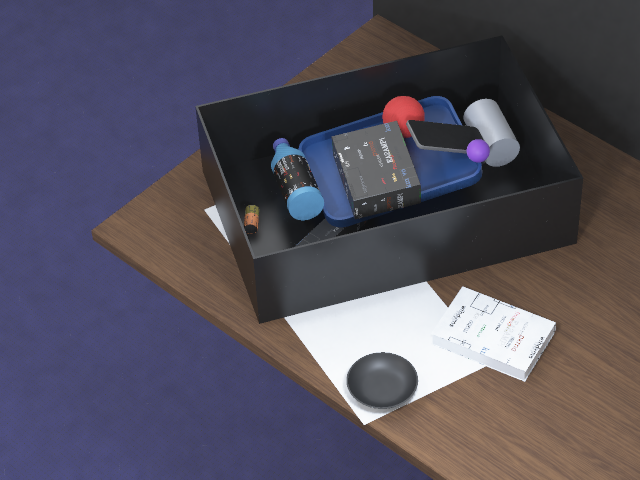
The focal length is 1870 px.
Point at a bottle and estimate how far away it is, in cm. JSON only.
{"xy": [296, 181], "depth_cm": 336.5}
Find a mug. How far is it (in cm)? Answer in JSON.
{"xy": [493, 131], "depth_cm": 346.6}
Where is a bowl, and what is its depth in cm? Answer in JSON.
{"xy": [382, 380], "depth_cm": 319.4}
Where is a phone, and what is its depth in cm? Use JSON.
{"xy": [442, 136], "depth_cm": 342.0}
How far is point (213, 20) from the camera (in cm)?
527.3
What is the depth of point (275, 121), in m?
3.515
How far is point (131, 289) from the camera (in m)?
4.595
